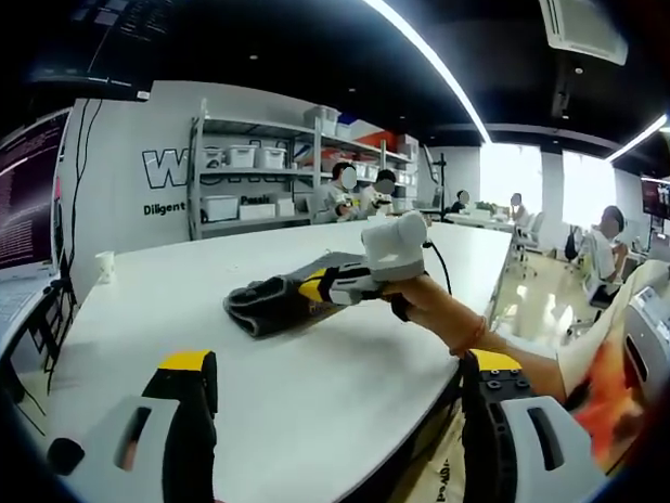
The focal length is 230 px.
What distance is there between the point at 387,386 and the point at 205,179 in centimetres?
284.9

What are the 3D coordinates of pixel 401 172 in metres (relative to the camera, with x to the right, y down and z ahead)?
(1.319, -1.562, 4.255)

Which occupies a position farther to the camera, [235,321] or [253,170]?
[253,170]

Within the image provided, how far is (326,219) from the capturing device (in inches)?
78.38

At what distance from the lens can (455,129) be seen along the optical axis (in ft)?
14.544

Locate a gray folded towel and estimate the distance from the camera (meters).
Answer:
[270,302], 0.326 meters

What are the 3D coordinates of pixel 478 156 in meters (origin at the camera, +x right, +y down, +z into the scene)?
(3.844, -2.559, 4.926)

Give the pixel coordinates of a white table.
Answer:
(311, 373)

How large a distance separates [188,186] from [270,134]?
1.243 metres

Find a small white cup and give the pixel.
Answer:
(105,265)

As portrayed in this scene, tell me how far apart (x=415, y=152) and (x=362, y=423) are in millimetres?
5617

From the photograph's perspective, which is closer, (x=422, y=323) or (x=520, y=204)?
(x=422, y=323)

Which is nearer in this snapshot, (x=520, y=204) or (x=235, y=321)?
(x=235, y=321)

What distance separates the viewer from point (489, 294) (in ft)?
1.466

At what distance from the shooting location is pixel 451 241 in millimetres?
1103

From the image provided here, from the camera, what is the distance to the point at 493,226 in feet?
8.836

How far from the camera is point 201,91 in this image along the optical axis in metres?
1.975

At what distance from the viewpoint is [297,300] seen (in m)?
0.345

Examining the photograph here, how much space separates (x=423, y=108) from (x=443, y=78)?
1.839 m

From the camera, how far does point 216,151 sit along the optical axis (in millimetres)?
1971
